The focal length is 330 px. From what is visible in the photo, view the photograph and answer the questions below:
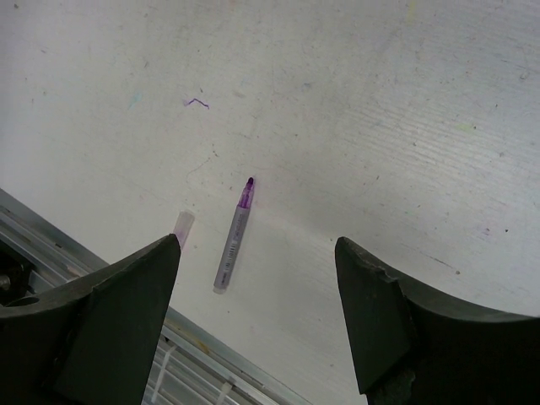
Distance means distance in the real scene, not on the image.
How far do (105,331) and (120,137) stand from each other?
0.28m

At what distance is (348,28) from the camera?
0.788 feet

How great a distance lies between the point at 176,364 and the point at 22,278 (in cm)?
23.0

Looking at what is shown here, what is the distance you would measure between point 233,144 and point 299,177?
65 millimetres

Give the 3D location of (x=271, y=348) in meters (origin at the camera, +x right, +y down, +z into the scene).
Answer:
(0.001, 0.122, 0.285)

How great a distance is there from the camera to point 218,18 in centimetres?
27.8

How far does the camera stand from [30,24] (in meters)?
0.36

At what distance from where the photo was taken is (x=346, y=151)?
0.25 m

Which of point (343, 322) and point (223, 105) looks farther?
point (223, 105)

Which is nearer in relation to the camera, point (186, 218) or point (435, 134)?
point (435, 134)

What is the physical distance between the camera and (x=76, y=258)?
0.37 metres

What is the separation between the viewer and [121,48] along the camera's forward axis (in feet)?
1.04

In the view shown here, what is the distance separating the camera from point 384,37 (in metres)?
0.23

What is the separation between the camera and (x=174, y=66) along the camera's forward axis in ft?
0.98

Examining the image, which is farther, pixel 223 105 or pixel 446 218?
pixel 223 105

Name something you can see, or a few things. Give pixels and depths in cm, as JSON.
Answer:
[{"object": "purple pen", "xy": [234, 240], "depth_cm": 28.0}]

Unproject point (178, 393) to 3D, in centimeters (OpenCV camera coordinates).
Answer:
(-9.3, 18.9, 33.2)

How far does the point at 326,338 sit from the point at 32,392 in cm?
23.3
